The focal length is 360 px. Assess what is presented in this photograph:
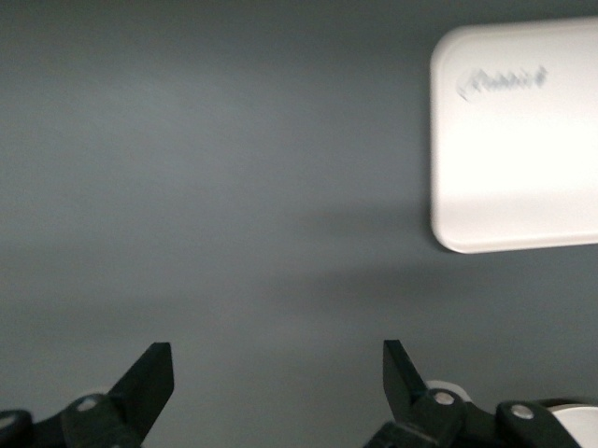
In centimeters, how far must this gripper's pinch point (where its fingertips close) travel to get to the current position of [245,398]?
29.6

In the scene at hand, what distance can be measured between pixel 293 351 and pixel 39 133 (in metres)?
0.35

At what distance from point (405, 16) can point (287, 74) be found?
12.3cm

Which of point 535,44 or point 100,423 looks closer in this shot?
point 100,423

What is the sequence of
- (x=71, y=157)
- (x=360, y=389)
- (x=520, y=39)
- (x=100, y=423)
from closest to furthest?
(x=100, y=423), (x=520, y=39), (x=71, y=157), (x=360, y=389)

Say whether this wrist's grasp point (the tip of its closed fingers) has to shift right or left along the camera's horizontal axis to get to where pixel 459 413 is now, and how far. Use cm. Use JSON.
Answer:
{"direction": "right", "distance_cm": 5.4}

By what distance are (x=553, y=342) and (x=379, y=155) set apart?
295 mm

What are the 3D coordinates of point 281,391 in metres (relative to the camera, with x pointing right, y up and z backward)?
(-0.023, -0.191, -0.420)

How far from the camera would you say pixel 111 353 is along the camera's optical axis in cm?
40.8

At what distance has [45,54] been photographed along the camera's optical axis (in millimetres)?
341

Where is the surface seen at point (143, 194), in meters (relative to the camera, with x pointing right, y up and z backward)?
(-0.163, 0.034, -0.371)

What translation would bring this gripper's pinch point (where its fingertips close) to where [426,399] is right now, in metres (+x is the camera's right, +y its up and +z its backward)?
(0.047, 0.011, 0.058)

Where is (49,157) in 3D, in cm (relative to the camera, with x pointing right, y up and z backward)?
(-25.5, 7.1, -36.2)

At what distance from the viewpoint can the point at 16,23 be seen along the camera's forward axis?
1.102 ft

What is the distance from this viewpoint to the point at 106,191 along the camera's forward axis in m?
0.37

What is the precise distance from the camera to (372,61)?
34.6cm

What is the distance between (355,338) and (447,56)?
0.30 metres

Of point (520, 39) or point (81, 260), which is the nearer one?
point (520, 39)

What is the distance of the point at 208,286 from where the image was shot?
392 mm

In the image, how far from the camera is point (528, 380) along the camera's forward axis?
42.0 cm

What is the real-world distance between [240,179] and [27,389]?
352 millimetres

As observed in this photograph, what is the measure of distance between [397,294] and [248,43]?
0.30 metres

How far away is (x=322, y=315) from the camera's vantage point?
0.40 meters

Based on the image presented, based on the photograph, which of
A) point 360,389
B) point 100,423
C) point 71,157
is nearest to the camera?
point 100,423

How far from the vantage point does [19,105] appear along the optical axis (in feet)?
1.15

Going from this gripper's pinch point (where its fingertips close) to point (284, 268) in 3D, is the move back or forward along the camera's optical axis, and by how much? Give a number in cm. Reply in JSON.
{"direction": "forward", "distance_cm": 22.4}

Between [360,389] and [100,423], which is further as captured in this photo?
[360,389]
